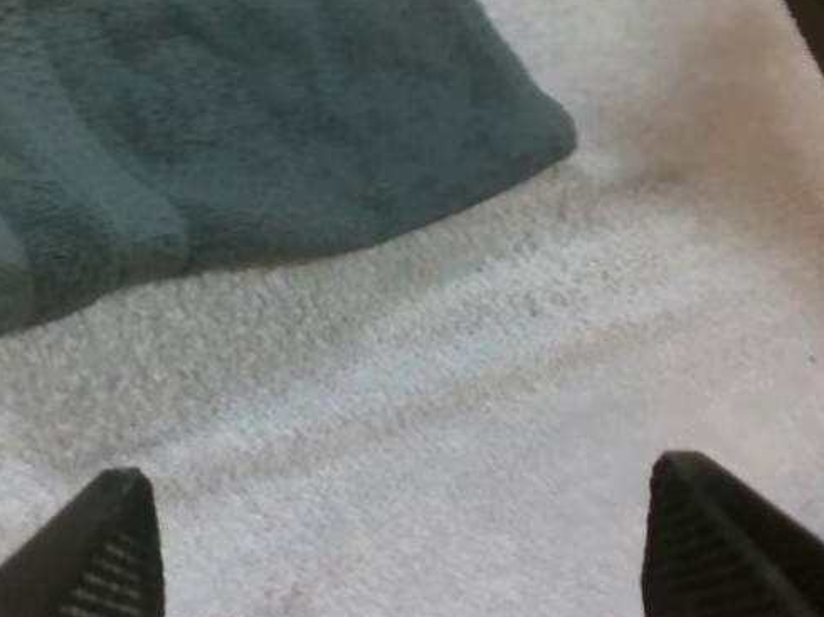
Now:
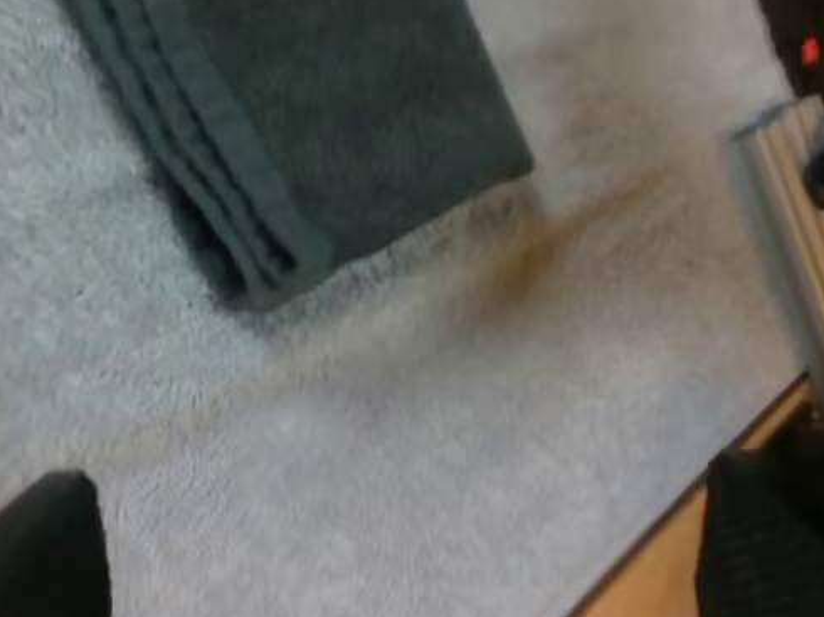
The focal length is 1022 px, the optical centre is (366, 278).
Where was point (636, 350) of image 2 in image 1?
[765, 426]
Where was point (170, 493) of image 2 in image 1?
[369, 480]
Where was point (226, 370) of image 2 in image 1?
[410, 393]
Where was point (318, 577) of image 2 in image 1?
[488, 569]
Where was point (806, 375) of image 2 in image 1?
out of view
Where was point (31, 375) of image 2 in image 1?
[269, 377]
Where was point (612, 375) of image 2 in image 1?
[744, 445]
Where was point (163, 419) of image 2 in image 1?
[364, 422]
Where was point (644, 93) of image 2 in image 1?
[757, 213]
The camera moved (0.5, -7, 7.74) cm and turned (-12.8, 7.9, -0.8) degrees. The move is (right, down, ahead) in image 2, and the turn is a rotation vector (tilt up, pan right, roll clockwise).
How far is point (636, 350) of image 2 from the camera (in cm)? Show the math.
In image 1: (765, 426)
Lens distortion: small
With the camera's turn undone = (765, 426) rotated by (12.8, -7.9, 0.8) degrees = (607, 199)
Shift in y = 199 - 350 = -151 px
Pixels from centre = 199 - 278 = -79 px
Depth = (focal length * move down - pixels from centre * move ahead) / shift = (1022 * (-7) - (-79) * 7.74) / (-151) = (-7154 - (-611.46)) / (-151) = -6542.54 / (-151) = 43.3 cm
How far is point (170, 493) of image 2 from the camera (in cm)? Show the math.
In image 1: (369, 480)
Lens distortion: small
With the camera's turn undone = (369, 480) rotated by (12.8, -7.9, 0.8) degrees = (227, 249)
Shift in y = 249 - 493 = -244 px
Pixels from centre = 249 - 278 = -29 px
Depth = (focal length * move down - pixels from centre * move ahead) / shift = (1022 * (-7) - (-29) * 7.74) / (-244) = (-7154 - (-224.46)) / (-244) = -6929.54 / (-244) = 28.4 cm
